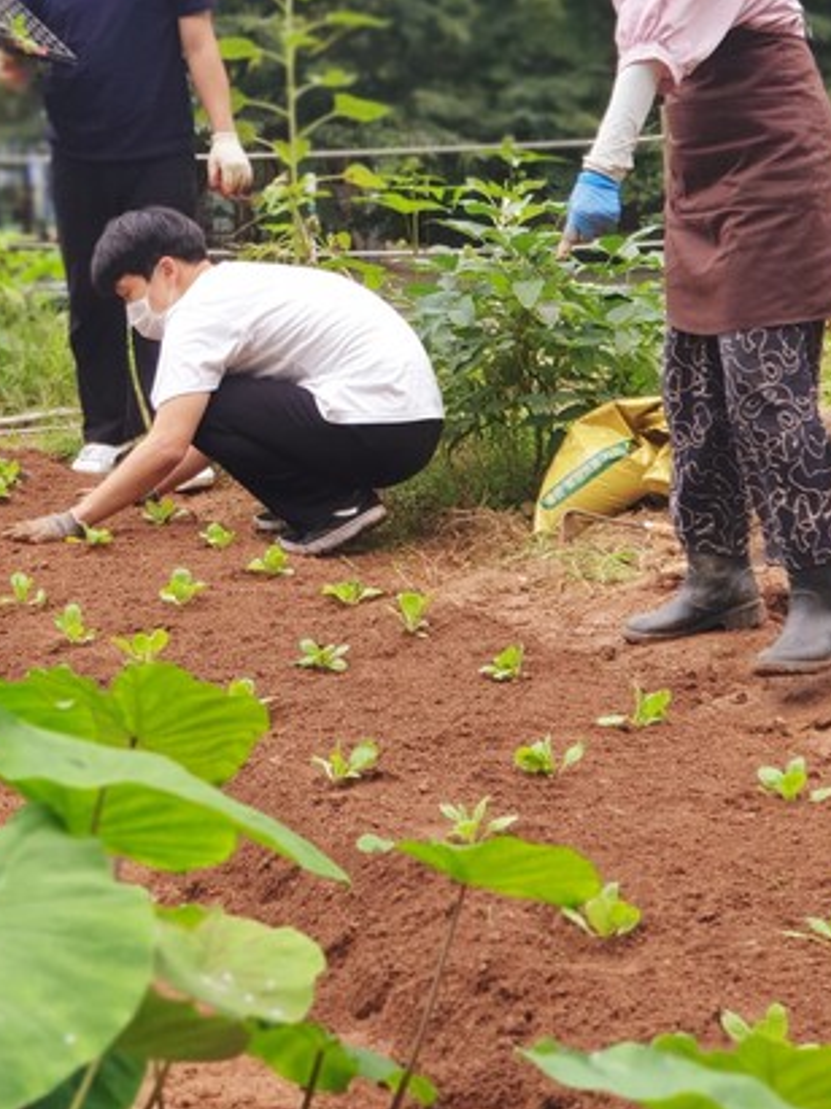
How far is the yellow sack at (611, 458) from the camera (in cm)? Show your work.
Edges: (540, 484), (670, 484)
Real size ≈ 26.4 cm
Size in pixels = 670 - 540 = 130 px
Focal length ≈ 2600 px
Distance from the camera = focal length × real size / size in pixels = 2600 × 26.4 / 130 = 528.0 cm
